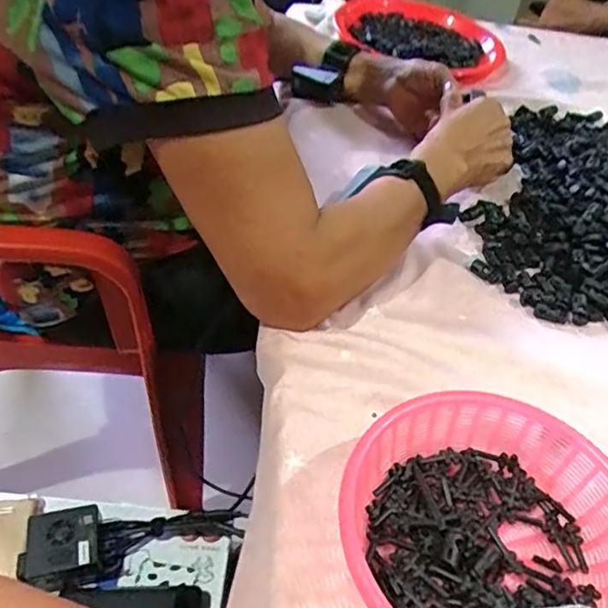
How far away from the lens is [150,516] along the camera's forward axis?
75.3cm

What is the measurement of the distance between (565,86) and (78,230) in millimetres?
721

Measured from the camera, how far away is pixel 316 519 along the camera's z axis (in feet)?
1.181

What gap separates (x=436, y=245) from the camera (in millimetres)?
569

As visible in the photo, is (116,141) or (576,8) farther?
(576,8)

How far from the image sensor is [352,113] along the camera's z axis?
753 mm

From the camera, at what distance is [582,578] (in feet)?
1.132

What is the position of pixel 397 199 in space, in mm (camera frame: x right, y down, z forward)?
(78, -87, 492)

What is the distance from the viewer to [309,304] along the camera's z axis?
0.456m

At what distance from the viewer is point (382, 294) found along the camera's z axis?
50.9cm

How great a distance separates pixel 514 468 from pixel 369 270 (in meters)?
0.192

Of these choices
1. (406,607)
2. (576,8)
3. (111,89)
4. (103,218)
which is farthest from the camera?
(576,8)

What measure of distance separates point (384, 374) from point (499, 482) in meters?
0.108

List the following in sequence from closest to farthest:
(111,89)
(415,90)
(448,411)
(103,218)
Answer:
(448,411) → (111,89) → (103,218) → (415,90)

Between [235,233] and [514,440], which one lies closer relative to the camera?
[514,440]

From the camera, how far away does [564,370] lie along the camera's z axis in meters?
0.460

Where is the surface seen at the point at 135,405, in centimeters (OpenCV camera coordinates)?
(-26.3, 15.9, 94.0)

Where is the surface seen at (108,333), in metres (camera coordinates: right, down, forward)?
(-0.205, 0.031, 0.632)

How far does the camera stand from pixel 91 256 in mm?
519

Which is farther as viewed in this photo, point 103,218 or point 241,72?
point 103,218

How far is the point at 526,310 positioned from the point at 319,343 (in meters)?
0.192

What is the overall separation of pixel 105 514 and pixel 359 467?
542 mm

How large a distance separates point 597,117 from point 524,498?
624mm
